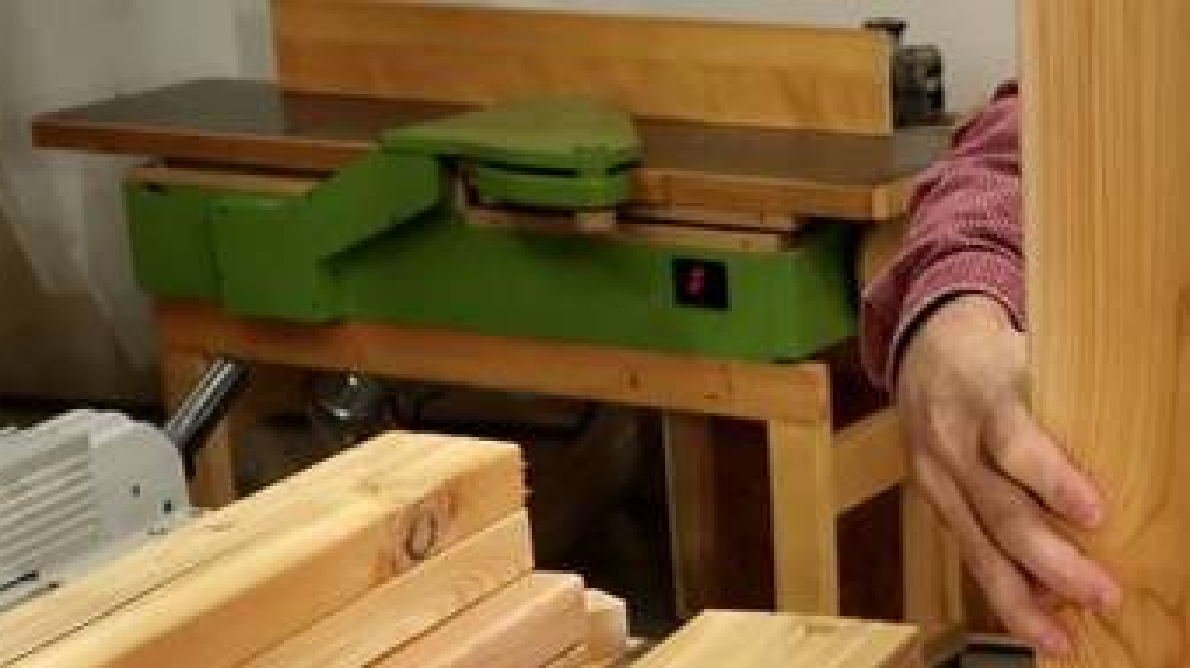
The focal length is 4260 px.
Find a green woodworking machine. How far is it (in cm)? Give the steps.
Position in the image: (491, 246)
Edges: (127, 211), (855, 281)
Size in pixels = sqrt((855 - 127)^2 + (281 - 211)^2) = 731 px
Physical size: about 70.7 cm
Depth = focal length * physical size / size in pixels = 4260 * 70.7 / 731 = 412.0 cm
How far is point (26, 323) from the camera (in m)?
5.307
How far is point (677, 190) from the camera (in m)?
4.048
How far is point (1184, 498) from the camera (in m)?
2.131
